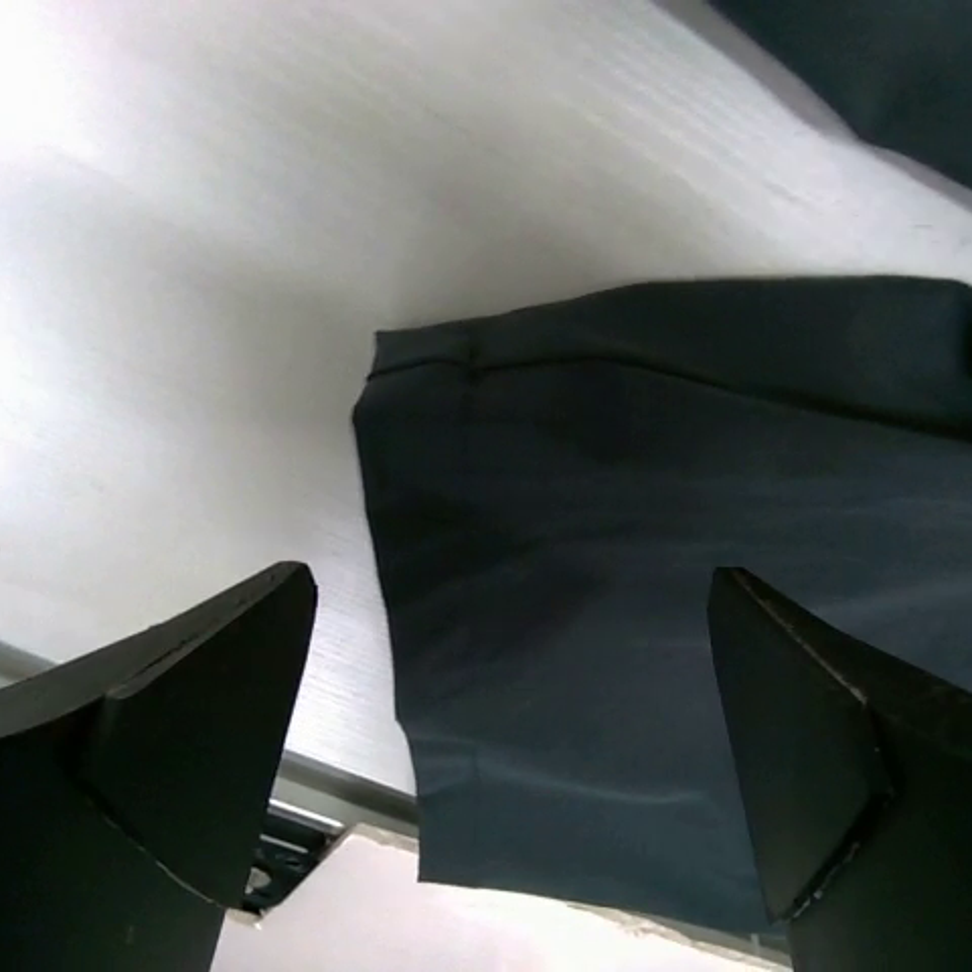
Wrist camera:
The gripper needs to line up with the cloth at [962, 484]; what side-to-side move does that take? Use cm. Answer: Right: 9.8 centimetres
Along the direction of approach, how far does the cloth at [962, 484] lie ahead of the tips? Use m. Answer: Around 0.030 metres
